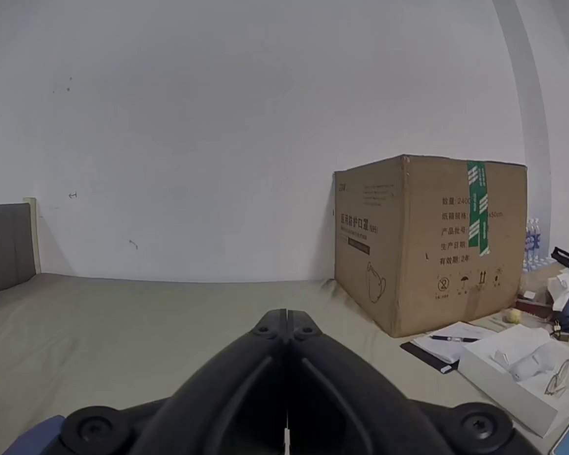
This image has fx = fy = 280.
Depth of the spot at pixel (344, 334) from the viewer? Maybe 73.6 cm.
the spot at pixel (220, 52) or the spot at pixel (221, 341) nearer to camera I'd say the spot at pixel (221, 341).
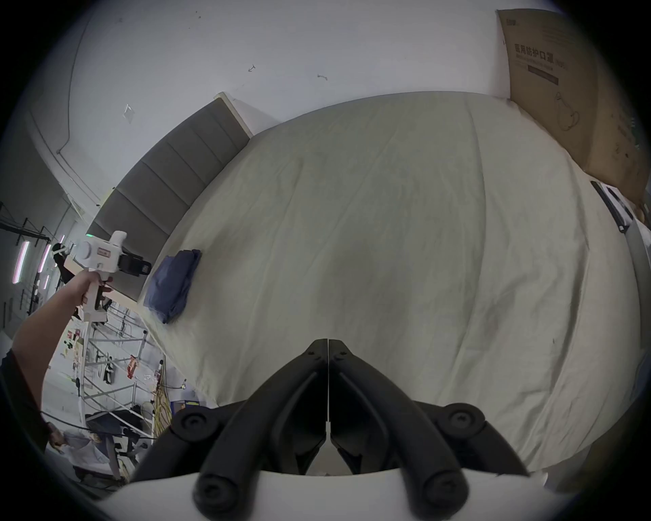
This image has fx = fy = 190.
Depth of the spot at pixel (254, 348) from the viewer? Maybe 25.0 cm.
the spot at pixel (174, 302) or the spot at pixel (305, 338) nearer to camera I'd say the spot at pixel (305, 338).
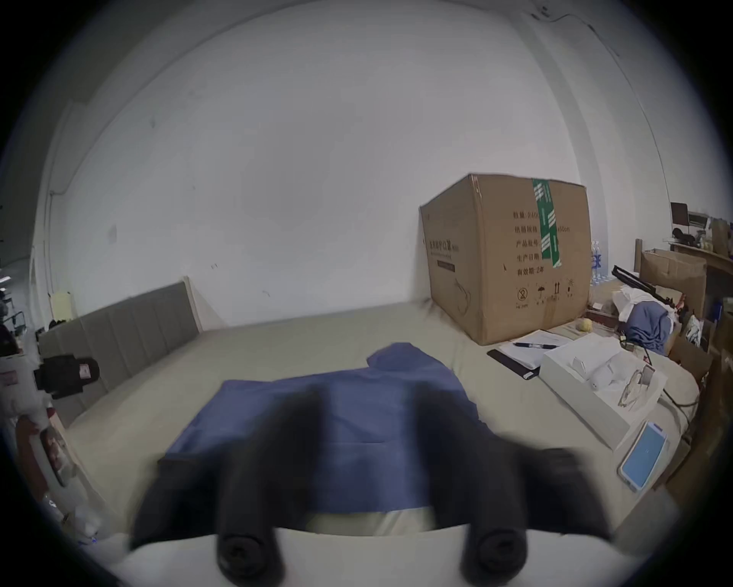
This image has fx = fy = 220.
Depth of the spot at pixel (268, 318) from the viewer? Maybe 120.9 cm.
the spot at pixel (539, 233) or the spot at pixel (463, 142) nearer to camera I'd say the spot at pixel (539, 233).
